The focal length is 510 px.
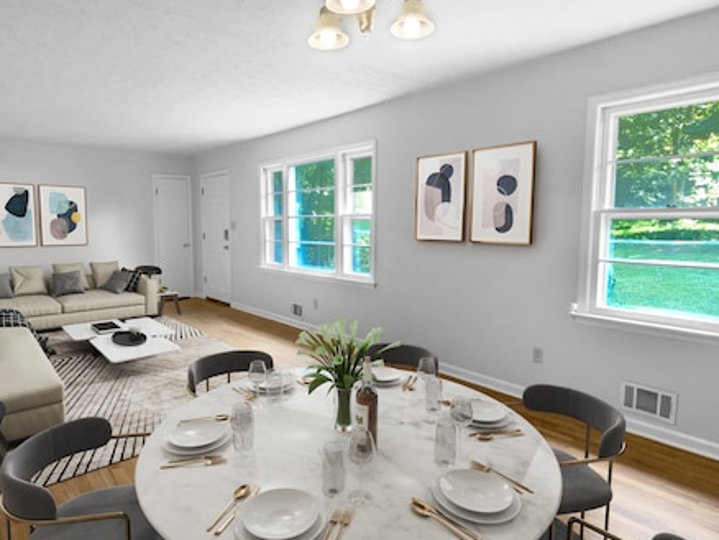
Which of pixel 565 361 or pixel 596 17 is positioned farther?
pixel 565 361

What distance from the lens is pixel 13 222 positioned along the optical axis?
705 cm

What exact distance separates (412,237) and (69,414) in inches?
129

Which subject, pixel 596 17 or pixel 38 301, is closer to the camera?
pixel 596 17

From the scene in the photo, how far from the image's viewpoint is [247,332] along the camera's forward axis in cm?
640

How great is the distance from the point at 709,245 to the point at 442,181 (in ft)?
6.82

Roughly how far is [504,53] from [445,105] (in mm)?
882

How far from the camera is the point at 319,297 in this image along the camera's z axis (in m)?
6.26

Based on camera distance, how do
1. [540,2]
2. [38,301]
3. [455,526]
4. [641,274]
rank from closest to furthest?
[455,526] → [540,2] → [641,274] → [38,301]

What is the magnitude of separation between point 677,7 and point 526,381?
8.52 ft

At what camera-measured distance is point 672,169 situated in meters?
3.34

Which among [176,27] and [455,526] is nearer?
[455,526]

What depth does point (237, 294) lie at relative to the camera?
7.93 m

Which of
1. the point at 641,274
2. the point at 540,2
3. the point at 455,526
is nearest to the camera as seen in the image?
the point at 455,526

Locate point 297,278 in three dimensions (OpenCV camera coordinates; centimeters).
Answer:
(-81, 12, 662)

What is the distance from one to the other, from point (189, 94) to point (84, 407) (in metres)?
2.93

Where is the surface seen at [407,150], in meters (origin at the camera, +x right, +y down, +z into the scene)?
(0.45, -1.12, 5.00)

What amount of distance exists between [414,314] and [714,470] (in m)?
2.65

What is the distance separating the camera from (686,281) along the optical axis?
10.8ft

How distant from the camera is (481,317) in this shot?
438 cm

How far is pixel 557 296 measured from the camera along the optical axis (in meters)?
3.87

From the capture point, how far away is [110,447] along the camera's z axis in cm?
304

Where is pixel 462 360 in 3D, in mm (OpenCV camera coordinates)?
(906, 813, 4550)
